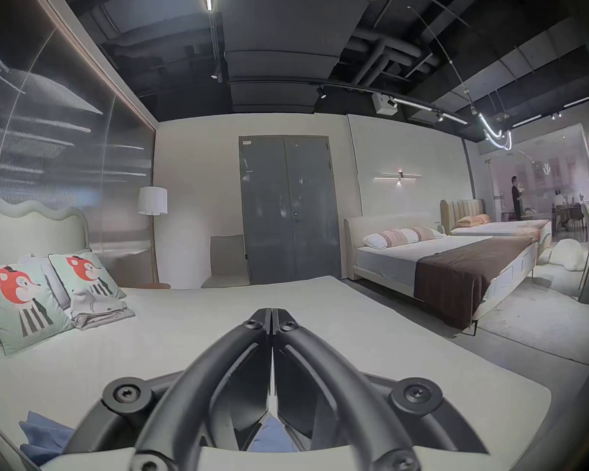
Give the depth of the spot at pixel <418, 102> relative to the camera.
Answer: 252.9cm
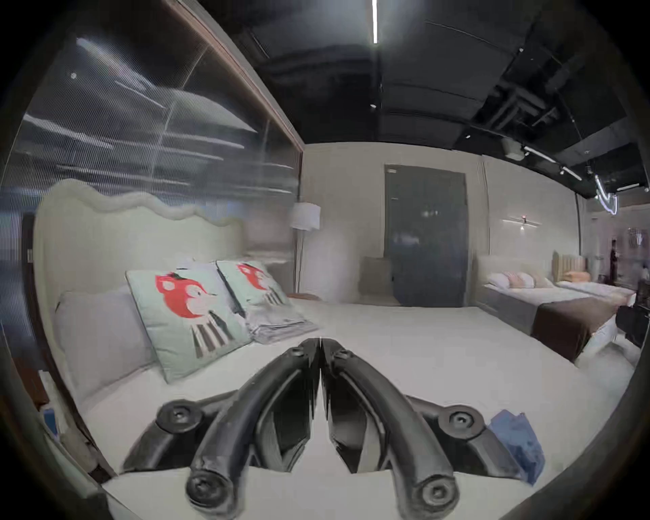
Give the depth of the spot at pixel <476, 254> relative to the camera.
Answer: 248.5cm
